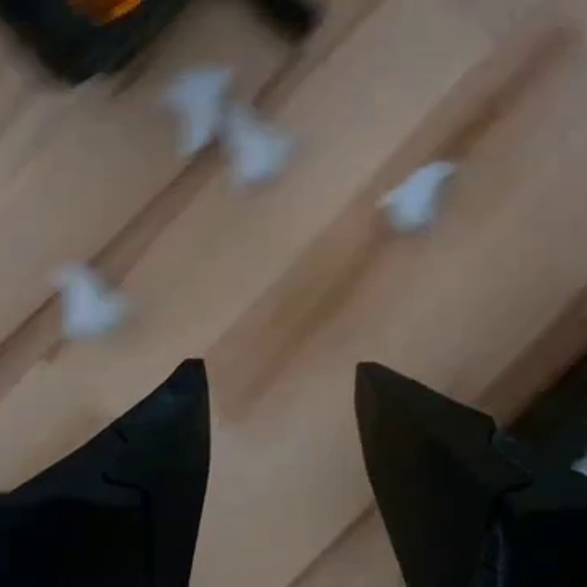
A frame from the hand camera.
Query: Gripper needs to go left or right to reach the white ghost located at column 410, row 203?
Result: Right
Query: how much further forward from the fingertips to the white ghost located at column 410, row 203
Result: About 98 mm
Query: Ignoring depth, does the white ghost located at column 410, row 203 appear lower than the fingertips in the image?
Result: No
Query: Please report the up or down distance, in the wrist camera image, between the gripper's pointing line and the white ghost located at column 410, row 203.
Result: Up 22 mm
